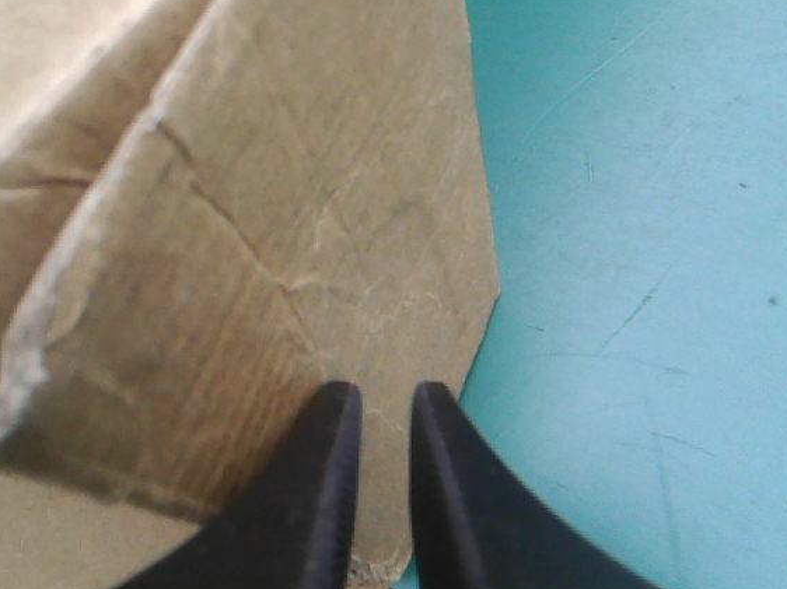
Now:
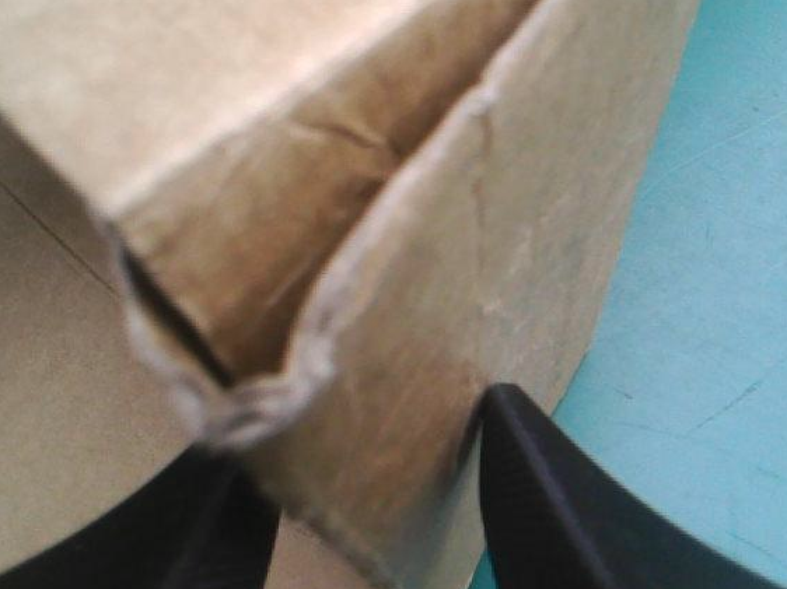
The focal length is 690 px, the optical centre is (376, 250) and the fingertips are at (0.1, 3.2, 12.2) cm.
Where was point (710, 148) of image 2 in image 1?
[579, 84]
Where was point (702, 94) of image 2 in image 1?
[562, 34]
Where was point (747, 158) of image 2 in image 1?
[612, 86]
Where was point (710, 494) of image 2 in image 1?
[626, 401]
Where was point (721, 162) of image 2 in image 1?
[591, 95]
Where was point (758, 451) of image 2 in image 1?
[663, 353]
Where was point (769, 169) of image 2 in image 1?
[634, 92]
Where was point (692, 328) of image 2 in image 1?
[587, 253]
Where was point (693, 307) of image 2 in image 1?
[585, 234]
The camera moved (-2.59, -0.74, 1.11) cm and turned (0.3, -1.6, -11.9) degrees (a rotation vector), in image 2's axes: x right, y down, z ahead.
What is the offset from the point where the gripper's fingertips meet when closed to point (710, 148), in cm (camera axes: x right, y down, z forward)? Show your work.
Same point in image 1: (579, 84)
Lens distortion: small
Corrected for the turn = (579, 84) rotated by (-0.3, 1.6, 11.9) degrees = (630, 134)
Disparity in x = 630 - 710 = -80 px
Pixels from centre = 630 - 376 = 254 px
Depth = (focal length * move right - pixels from centre * move ahead) / disparity = (690 * (-2.59) - 254 * 1.11) / (-80) = (-1787.1 - 281.94) / (-80) = -2069.04 / (-80) = 25.9 cm
Right of the camera = (x - centre x) * depth / focal length = (710 - 376) * 25.9 / 690 = 12.5 cm
Down from the camera = (y - centre y) * depth / focal length = (148 - 250) * 25.9 / 690 = -3.8 cm
From the fingertips = (right, down, depth) - fingertips = (12.5, -3.8, 25.9) - (0.1, 3.2, 12.2) = (12.4, -7.0, 13.7) cm
Would the fingertips close on that exact spot? no
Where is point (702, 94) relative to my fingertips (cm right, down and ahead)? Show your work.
Same point in image 1: (562, 34)
Lens distortion: small
Corrected for the turn = (562, 34) rotated by (-0.3, 1.6, 11.9) degrees = (623, 81)
Disparity in x = 623 - 702 = -79 px
Pixels from centre = 623 - 376 = 247 px
Depth = (focal length * move right - pixels from centre * move ahead) / disparity = (690 * (-2.59) - 247 * 1.11) / (-79) = (-1787.1 - 274.17) / (-79) = -2061.27 / (-79) = 26.1 cm
Right of the camera: about 12.2 cm
Down from the camera: about -5.8 cm
From the fingertips = (right, down, depth) - fingertips = (12.2, -5.8, 26.1) - (0.1, 3.2, 12.2) = (12.1, -9.0, 13.9) cm
Would the fingertips close on that exact spot? no
